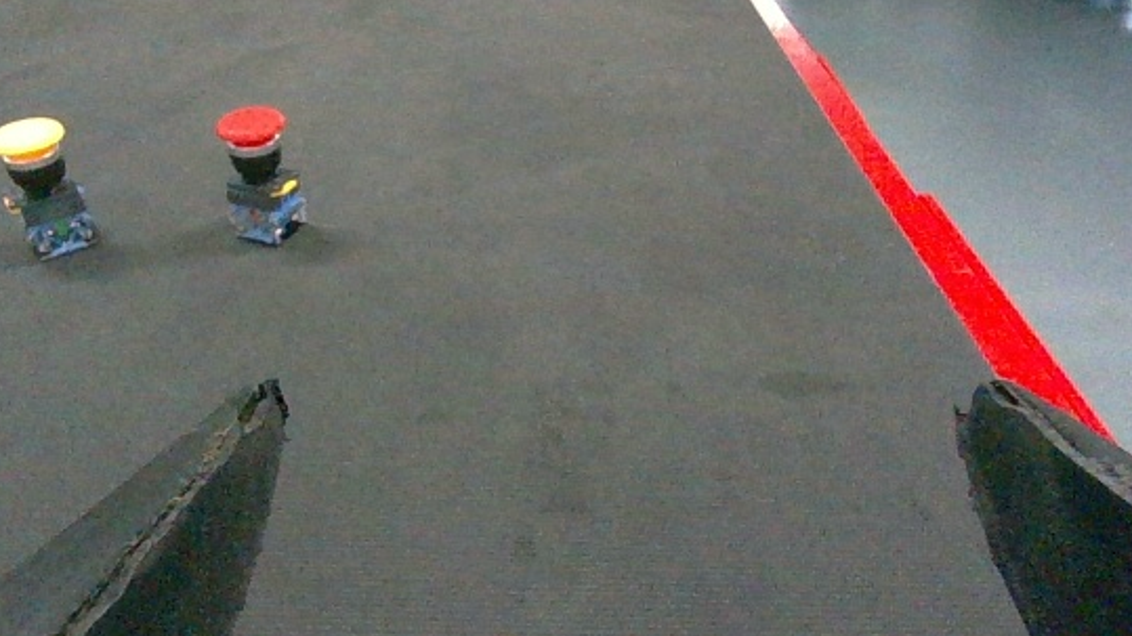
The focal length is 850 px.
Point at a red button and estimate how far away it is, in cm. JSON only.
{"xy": [255, 124], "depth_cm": 48.7}
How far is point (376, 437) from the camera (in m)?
0.38
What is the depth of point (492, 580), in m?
0.32
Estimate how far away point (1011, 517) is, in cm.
9.0
